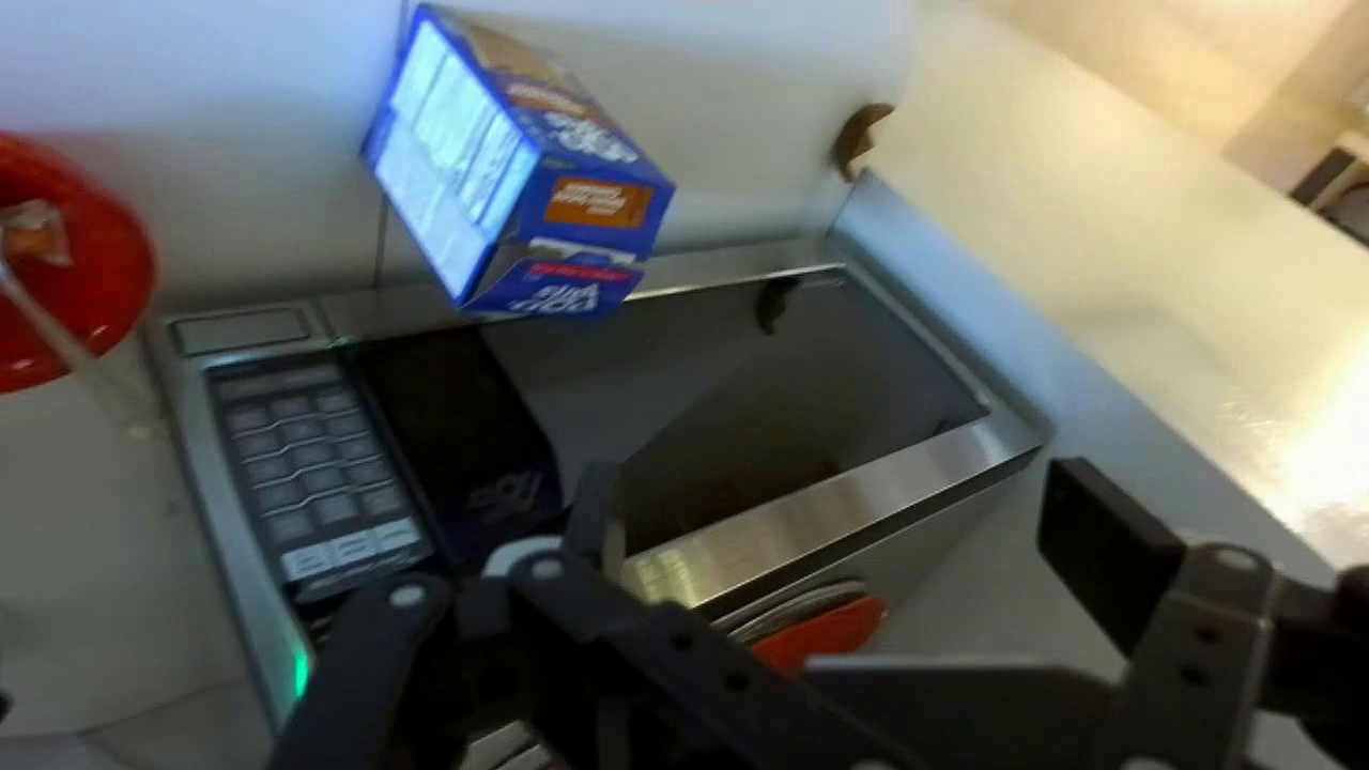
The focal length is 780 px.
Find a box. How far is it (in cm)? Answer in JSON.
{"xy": [529, 194], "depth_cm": 34.7}
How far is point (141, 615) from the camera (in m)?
0.63
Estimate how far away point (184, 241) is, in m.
0.43
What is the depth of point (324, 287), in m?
0.50
